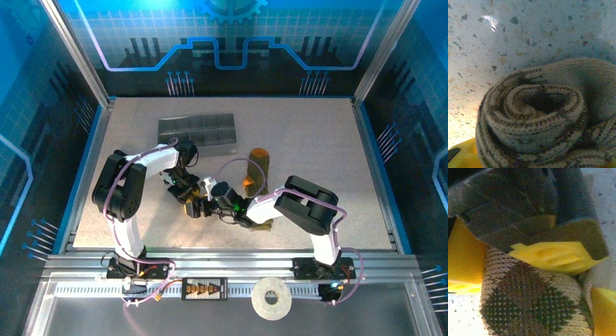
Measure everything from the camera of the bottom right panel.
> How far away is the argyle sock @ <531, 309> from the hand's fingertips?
1.0 in.
